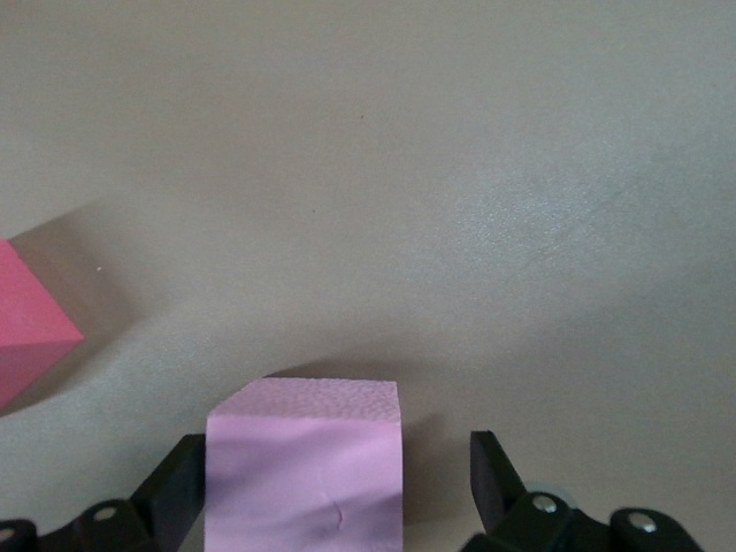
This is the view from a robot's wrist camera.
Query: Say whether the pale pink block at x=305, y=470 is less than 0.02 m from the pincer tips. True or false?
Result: false
